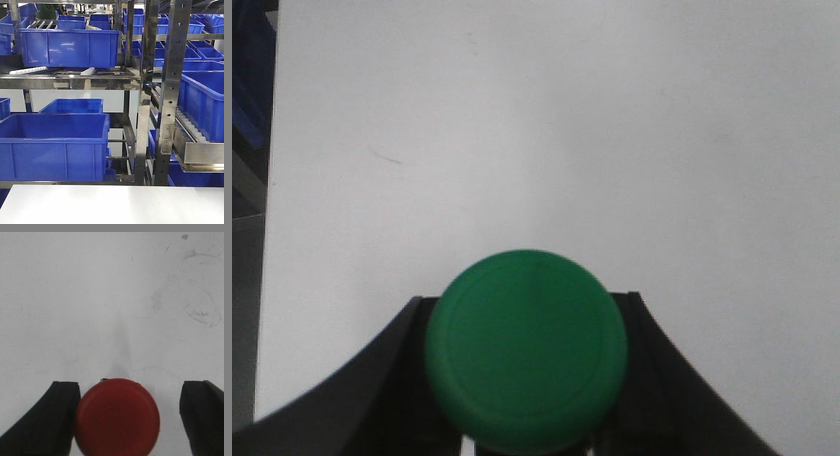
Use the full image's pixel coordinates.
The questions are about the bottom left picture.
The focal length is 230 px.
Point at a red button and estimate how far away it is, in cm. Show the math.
Position in the image: (117, 418)
Edge pixels: (75, 417), (159, 417)
Size in the image = 159 - 75 = 84 px
Physical size ≈ 3.7 cm
Depth = focal length * physical size / size in the image = 230 * 3.7 / 84 = 10.1 cm
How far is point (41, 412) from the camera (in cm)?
9.0
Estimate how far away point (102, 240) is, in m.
0.199
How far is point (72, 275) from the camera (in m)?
0.191
